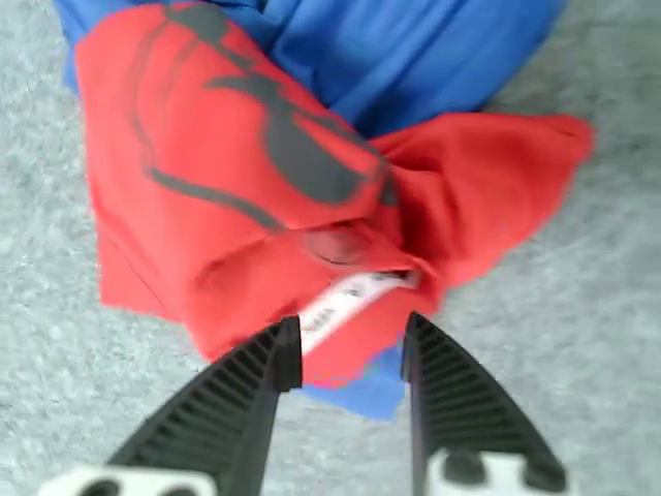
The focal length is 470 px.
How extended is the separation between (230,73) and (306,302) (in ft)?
0.260

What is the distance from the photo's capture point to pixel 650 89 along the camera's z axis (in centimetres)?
18.4

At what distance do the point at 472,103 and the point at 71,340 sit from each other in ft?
0.862

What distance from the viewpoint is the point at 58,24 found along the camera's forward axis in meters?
0.252

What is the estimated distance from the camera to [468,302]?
216 mm

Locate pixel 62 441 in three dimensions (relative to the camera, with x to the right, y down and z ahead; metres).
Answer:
(-0.171, 0.124, 0.301)

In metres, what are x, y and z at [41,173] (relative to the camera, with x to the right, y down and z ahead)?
(-0.167, -0.044, 0.272)

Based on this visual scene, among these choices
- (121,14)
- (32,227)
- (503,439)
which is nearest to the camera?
(503,439)

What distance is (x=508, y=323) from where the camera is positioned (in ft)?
0.700

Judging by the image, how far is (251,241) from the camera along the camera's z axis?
0.129m

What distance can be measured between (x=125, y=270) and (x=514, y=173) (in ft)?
0.649

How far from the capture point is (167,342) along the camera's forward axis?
0.268 metres

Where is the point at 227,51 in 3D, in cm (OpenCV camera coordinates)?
(-3.5, -6.9, 16.3)

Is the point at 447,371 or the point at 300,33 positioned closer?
the point at 447,371

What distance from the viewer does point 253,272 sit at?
0.137 m

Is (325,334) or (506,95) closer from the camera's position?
(325,334)

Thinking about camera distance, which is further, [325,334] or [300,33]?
[300,33]

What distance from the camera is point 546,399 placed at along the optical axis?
0.214m

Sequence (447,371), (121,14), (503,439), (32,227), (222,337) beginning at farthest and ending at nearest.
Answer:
(32,227), (121,14), (222,337), (447,371), (503,439)

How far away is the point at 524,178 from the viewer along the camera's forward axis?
18.5 cm

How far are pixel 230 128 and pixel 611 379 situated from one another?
191 millimetres

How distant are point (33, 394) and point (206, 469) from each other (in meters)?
0.285

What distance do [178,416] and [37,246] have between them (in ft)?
0.798
